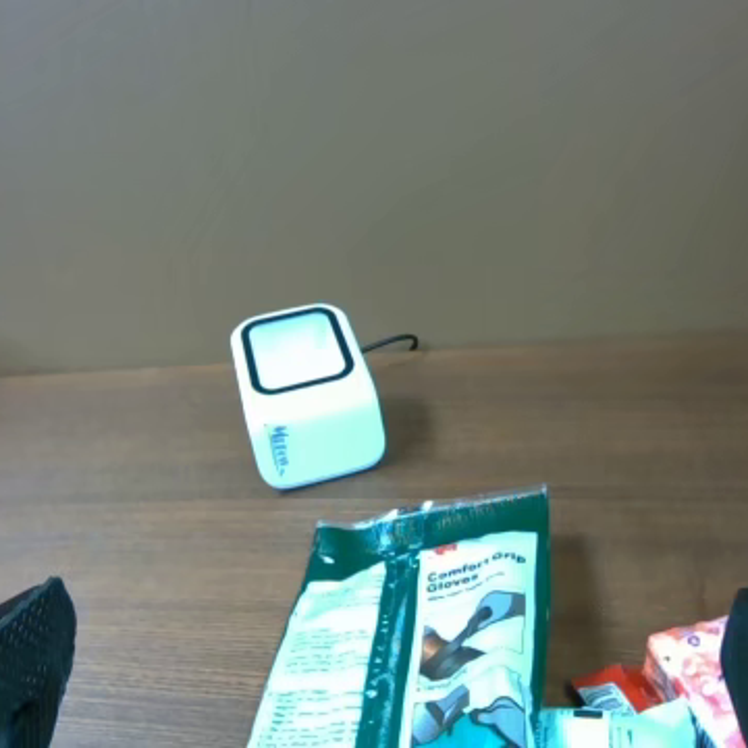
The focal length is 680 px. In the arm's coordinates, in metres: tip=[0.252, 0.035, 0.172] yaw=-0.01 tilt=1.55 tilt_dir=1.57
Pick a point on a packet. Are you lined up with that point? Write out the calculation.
Packet: at (408, 668)
Where the gripper would land if it went straight down: below the picture
Offset right in the picture ≈ -0.018 m
Offset up in the picture ≈ 0.133 m
Picture right, in the arm's axes = (cos(yaw), sin(yaw)) = (cos(-0.01), sin(-0.01)) = (1.000, -0.010)
Picture up, in the arm's axes = (-sin(yaw), cos(yaw)) = (0.010, 1.000)
Move = offset right × picture right + offset up × picture up = -0.018 × (1.000, -0.010) + 0.133 × (0.010, 1.000) = (-0.017, 0.133) m
Target = tip + move = (0.252, 0.035) + (-0.017, 0.133) = (0.235, 0.168) m
Distance to move = √((-0.017)² + 0.133²) = 0.134 m
Lined up (within 0.02 m)? 0.134 ≥ 0.02, so no
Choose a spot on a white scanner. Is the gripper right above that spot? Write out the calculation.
White scanner: at (302, 372)
Where the gripper would land if it went straight down: below the picture
Offset right in the picture ≈ -0.088 m
Offset up in the picture ≈ 0.351 m
Picture right, in the arm's axes = (cos(yaw), sin(yaw)) = (cos(-0.01), sin(-0.01)) = (1.000, -0.010)
Picture up, in the arm's axes = (-sin(yaw), cos(yaw)) = (0.010, 1.000)
Move = offset right × picture right + offset up × picture up = -0.088 × (1.000, -0.010) + 0.351 × (0.010, 1.000) = (-0.084, 0.352) m
Target = tip + move = (0.252, 0.035) + (-0.084, 0.352) = (0.168, 0.387) m
Distance to move = √((-0.084)² + 0.352²) = 0.362 m
Lined up (within 0.02 m)? 0.362 ≥ 0.02, so no
